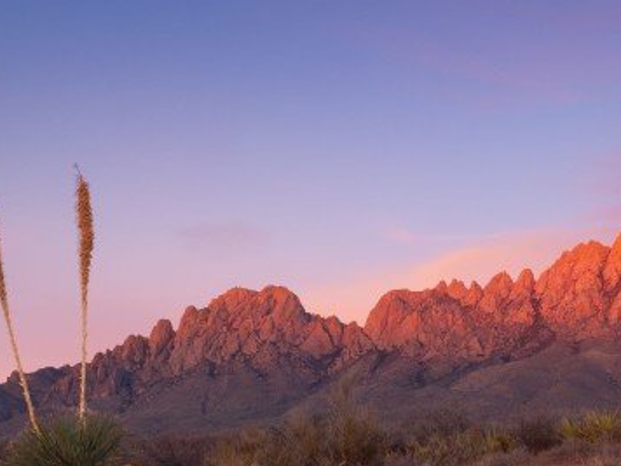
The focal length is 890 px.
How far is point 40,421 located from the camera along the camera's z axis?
19740 millimetres

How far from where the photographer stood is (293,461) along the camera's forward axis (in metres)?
21.1

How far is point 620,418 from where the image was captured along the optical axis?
79.4ft

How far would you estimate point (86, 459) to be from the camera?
1780cm

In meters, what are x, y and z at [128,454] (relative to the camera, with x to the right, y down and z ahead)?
(-4.60, 5.66, 23.34)

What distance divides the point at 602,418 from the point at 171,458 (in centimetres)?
1152

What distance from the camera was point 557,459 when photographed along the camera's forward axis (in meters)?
18.4

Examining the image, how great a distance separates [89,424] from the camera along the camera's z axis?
60.3 ft

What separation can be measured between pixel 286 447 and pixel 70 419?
19.5 feet

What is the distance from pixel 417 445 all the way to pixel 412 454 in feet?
3.17

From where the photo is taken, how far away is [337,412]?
22.8 m

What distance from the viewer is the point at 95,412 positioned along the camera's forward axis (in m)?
19.4

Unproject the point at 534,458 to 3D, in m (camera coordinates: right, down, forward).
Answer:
(4.83, 4.85, 18.82)

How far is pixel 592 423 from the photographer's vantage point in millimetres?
22976

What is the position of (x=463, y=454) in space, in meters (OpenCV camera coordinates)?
(3.79, 5.50, 21.83)

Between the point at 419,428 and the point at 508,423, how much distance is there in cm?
298

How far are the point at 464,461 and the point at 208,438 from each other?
14.0 m
